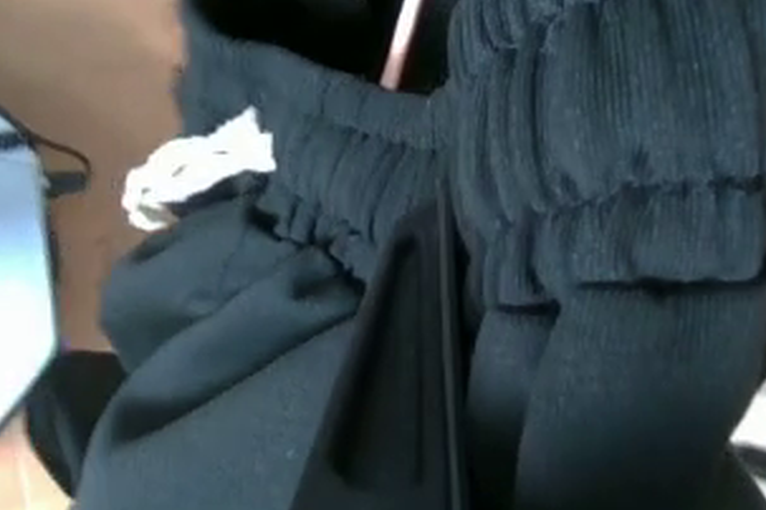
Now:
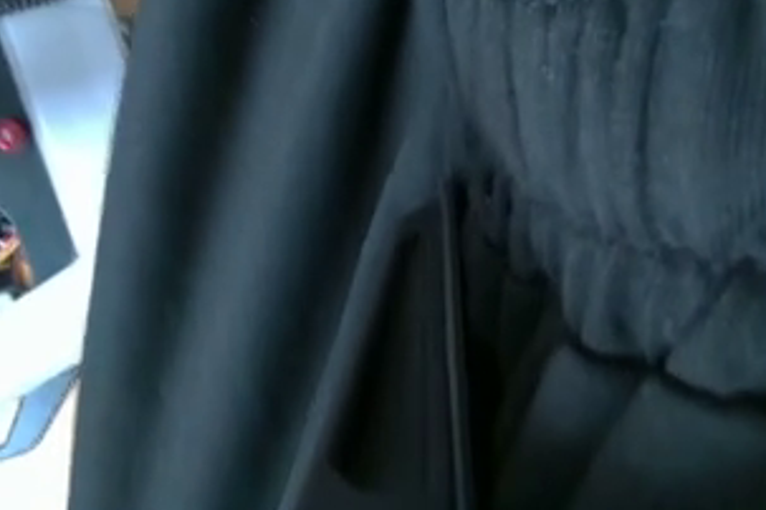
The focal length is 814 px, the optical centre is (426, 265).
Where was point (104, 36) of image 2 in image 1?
[27, 189]
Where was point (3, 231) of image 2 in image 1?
out of view
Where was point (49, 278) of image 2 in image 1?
out of view
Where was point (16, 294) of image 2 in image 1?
out of view
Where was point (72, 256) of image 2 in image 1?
out of view
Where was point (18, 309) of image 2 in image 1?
out of view
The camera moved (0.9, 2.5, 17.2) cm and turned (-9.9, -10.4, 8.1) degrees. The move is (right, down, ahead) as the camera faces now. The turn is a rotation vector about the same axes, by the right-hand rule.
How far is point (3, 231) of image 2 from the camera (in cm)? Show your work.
Same point in image 1: out of view, so can't triangulate
Estimated depth ≈ 85.7 cm
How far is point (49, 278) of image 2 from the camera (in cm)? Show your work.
Same point in image 1: out of view, so can't triangulate
Estimated depth ≈ 77.7 cm
